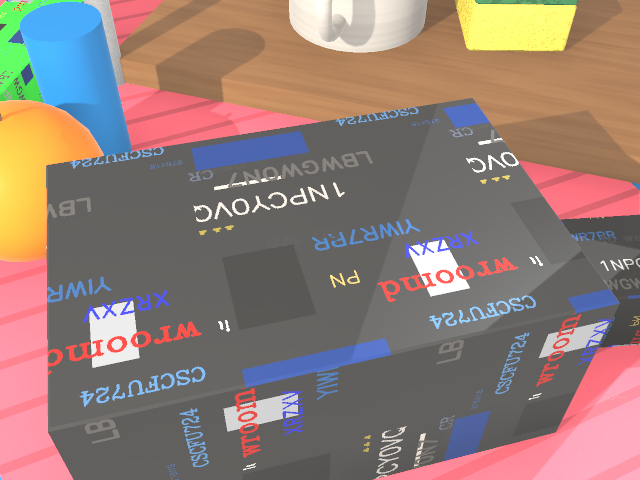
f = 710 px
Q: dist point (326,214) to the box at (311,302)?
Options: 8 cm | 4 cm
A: 4 cm
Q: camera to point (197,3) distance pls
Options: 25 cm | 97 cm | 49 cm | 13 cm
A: 49 cm
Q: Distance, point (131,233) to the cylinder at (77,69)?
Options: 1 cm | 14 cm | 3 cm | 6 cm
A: 14 cm
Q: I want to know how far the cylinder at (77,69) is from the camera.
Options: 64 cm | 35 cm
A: 35 cm
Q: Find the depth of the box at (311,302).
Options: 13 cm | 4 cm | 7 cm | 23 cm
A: 23 cm
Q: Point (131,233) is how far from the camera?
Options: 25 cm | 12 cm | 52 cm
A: 25 cm
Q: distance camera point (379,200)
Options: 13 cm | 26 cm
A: 26 cm
